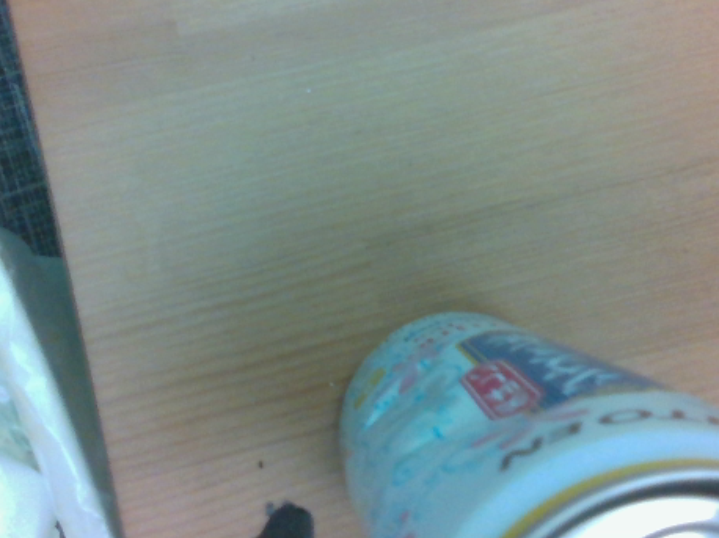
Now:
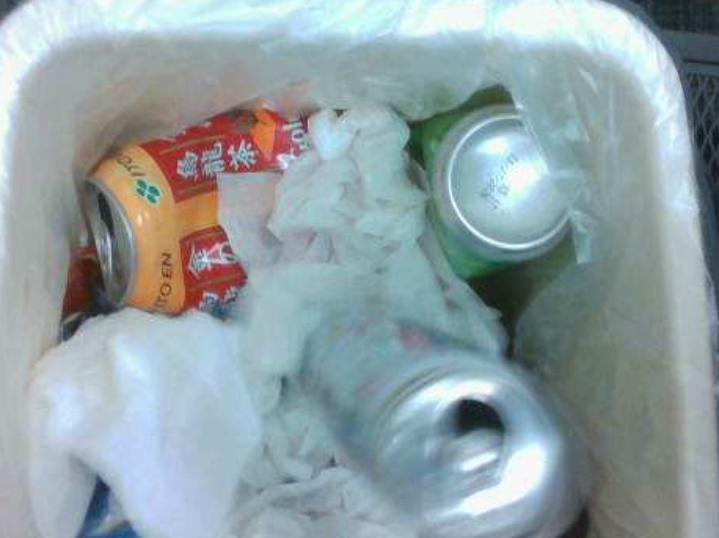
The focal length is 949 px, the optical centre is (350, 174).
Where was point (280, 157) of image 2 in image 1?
out of view
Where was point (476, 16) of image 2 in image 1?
out of view
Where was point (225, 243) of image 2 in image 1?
out of view
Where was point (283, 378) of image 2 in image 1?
out of view
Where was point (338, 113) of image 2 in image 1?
out of view
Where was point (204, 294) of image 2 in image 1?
out of view
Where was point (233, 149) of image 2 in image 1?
out of view
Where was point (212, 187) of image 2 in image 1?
out of view
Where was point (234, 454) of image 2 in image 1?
out of view
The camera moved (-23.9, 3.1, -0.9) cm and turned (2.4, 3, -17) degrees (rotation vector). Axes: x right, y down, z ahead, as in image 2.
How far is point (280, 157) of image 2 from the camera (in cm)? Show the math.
In image 1: out of view, so can't triangulate
Depth ≈ 41.5 cm
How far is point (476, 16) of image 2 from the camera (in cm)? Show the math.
In image 1: out of view, so can't triangulate
Depth ≈ 29.5 cm
